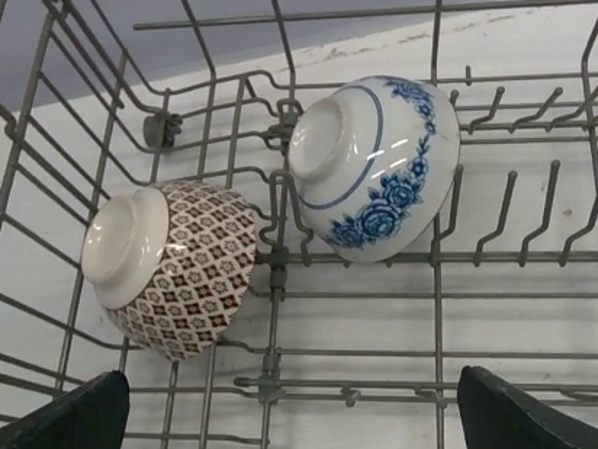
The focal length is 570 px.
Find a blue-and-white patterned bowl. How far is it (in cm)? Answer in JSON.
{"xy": [372, 156], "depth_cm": 30.1}
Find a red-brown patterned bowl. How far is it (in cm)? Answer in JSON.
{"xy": [169, 247], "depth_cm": 29.7}
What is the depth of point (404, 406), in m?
0.367
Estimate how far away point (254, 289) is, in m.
0.406
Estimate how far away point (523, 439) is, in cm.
10.4
